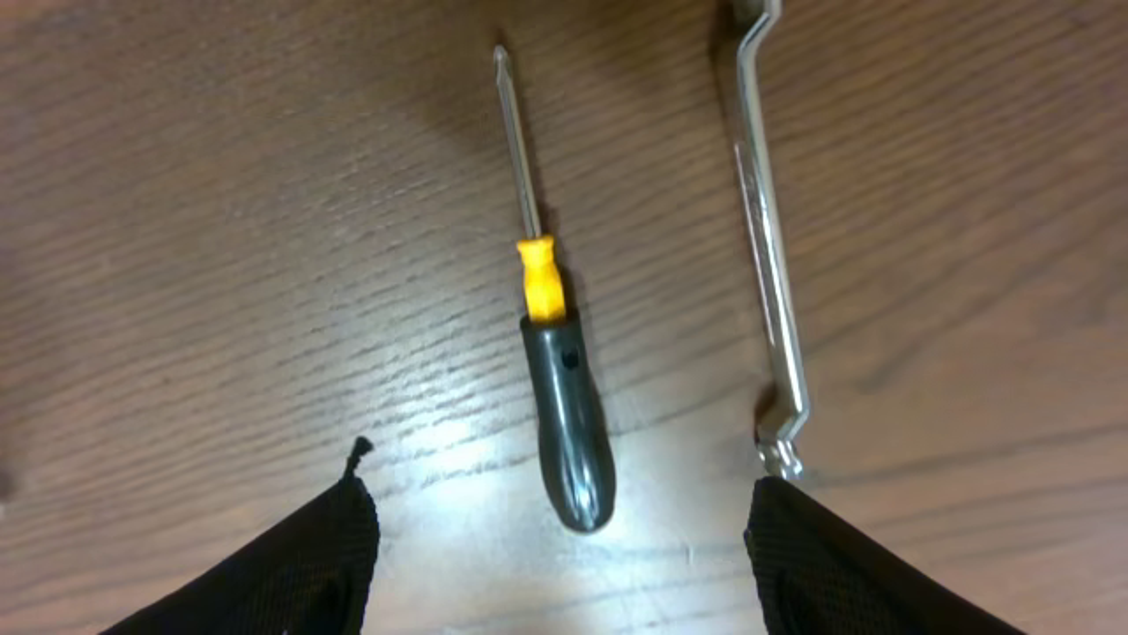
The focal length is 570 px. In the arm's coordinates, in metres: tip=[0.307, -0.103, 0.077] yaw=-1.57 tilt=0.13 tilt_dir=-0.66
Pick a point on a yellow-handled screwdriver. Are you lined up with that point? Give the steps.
Yellow-handled screwdriver: at (577, 466)
Going straight down, the gripper lands at: (539, 353)
Gap right in the image ≈ 0.011 m
Gap up in the image ≈ -0.037 m
Image right, in the arm's axes = (cos(yaw), sin(yaw)) = (cos(-1.57), sin(-1.57)) = (0.001, -1.000)
Image up, in the arm's axes = (-sin(yaw), cos(yaw)) = (1.000, 0.001)
Move = gap right * image right + gap up * image up = 0.011 * (0.001, -1.000) + (-0.037) * (1.000, 0.001) = (-0.037, -0.011) m
Goal = tip + move = (0.307, -0.103) + (-0.037, -0.011) = (0.270, -0.114) m
Length of the move = sqrt((-0.037)^2 + (-0.011)^2) = 0.039 m
Lined up (within 0.02 m)? 0.039 >= 0.02, so no
